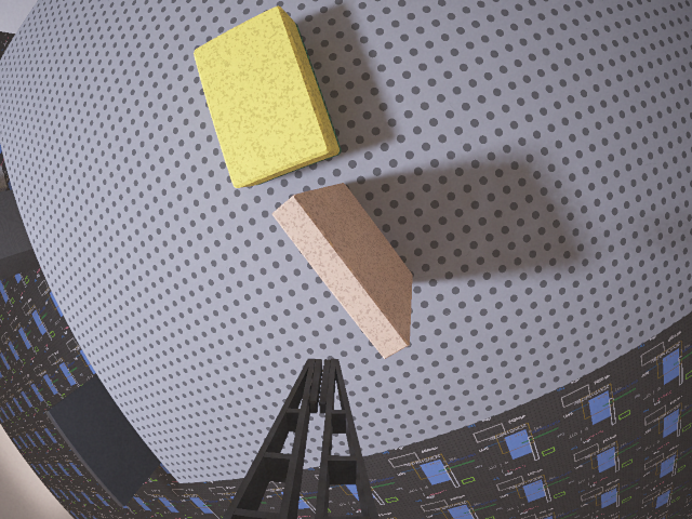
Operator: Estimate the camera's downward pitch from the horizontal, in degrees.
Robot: 72 degrees
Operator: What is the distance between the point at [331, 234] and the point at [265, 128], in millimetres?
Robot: 102 millimetres
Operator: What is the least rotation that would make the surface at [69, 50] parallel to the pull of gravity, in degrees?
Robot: 90 degrees
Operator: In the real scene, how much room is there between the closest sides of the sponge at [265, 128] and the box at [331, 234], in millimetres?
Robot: 20 millimetres
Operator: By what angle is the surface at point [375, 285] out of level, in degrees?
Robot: 90 degrees
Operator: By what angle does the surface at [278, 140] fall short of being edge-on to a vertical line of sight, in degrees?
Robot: 90 degrees
